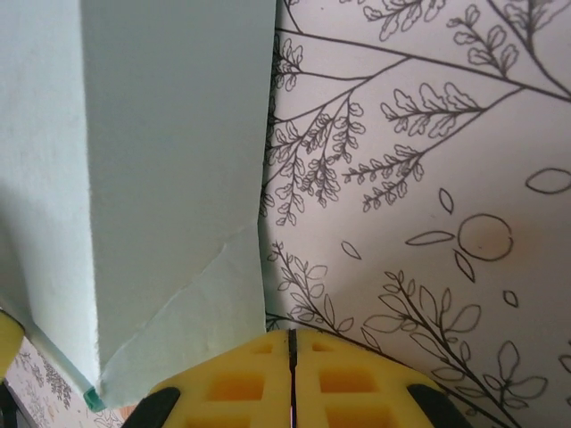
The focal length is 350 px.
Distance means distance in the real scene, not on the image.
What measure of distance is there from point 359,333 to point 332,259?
0.018m

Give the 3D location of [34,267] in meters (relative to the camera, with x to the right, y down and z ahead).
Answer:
(-0.069, 0.015, 0.094)

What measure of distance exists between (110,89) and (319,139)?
0.044m

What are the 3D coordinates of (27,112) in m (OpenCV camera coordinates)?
(-0.060, -0.023, 0.080)

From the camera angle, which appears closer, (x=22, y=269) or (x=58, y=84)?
(x=58, y=84)

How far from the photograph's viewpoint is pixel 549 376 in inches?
2.39

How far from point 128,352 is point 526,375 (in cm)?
8.2

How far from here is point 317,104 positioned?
0.080 meters

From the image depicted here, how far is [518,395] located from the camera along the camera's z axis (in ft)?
0.210

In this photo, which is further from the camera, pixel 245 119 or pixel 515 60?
pixel 245 119

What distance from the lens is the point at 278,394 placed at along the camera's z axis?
60mm

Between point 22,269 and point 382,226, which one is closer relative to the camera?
point 382,226

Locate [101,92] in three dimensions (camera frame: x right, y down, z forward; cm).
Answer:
(-3.4, -2.2, 6.3)

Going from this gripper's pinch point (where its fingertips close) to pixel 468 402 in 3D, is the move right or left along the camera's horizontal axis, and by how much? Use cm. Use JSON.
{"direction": "right", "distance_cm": 3.5}

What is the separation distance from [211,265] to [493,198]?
64mm

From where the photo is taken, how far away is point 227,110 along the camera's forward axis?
8.0 centimetres

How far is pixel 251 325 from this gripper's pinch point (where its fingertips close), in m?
0.013

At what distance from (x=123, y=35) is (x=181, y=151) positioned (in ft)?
0.078

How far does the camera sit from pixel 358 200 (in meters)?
0.078

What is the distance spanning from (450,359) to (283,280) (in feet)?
0.143

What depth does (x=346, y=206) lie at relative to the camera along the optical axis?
0.261 feet

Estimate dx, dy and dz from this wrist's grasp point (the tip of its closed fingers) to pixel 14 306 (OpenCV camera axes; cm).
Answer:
(-9.0, -0.5, 1.9)

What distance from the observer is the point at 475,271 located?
2.57 inches

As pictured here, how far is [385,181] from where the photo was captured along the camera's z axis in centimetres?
7.3

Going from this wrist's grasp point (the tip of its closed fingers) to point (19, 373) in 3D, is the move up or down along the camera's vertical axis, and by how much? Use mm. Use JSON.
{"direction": "down", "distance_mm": 93}
